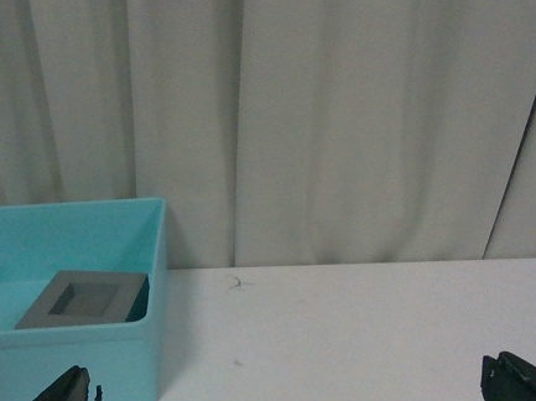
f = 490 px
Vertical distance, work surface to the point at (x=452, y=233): 4.2cm
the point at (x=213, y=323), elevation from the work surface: 0.0cm
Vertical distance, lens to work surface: 33.9cm
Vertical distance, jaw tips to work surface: 26.8cm
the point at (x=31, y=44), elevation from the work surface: 27.0cm
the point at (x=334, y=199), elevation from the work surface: 9.3cm
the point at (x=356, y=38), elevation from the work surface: 27.1cm
